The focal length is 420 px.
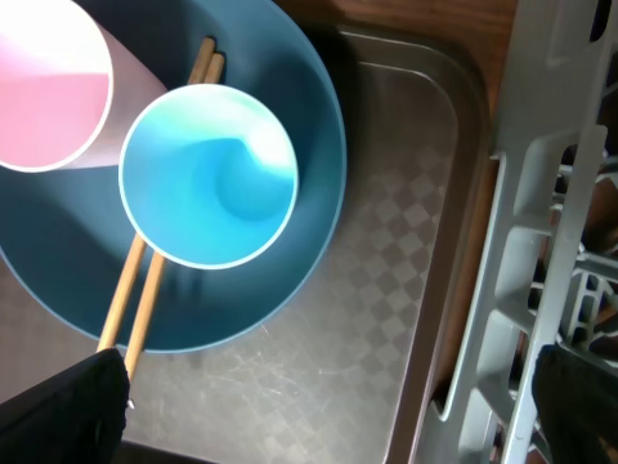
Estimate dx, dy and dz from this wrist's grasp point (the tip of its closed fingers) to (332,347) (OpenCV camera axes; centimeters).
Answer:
(1.3, 3.8, 16.9)

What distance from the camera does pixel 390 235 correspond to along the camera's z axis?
0.253 meters

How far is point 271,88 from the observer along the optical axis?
0.812 ft

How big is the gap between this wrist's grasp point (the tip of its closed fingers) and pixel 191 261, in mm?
101

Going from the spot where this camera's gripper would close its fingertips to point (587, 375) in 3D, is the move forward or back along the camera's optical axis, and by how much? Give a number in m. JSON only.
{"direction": "back", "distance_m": 0.019}

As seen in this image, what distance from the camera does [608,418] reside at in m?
0.067

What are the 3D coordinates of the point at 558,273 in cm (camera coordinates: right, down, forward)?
(9.2, 1.5, 15.0)

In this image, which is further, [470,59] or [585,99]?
[470,59]

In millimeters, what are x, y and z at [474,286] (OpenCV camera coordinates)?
(96, 32, 238)

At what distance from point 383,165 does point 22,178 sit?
212 millimetres

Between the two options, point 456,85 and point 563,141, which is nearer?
point 563,141

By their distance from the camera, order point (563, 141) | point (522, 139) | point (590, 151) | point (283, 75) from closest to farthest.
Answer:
point (590, 151) → point (563, 141) → point (522, 139) → point (283, 75)

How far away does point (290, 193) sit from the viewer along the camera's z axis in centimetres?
25.1

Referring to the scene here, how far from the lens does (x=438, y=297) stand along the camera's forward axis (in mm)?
248

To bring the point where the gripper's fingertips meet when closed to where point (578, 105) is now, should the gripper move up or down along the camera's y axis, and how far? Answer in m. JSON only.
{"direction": "up", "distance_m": 0.082}

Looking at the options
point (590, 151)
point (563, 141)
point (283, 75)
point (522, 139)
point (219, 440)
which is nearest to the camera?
point (590, 151)

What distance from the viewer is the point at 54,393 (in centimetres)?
7.8

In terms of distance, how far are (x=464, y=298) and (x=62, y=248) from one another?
24.2 cm

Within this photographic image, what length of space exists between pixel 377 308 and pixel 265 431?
110mm

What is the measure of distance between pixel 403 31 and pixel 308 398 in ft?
0.768

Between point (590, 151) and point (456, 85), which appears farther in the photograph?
point (456, 85)

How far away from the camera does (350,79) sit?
0.249 metres

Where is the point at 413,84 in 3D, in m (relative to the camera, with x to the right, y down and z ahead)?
(0.062, -0.087, 0.245)

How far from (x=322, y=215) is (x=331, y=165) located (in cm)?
2.6

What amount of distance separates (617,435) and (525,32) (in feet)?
0.708

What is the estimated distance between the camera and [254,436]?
0.904 ft

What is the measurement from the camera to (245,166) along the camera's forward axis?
0.257 metres
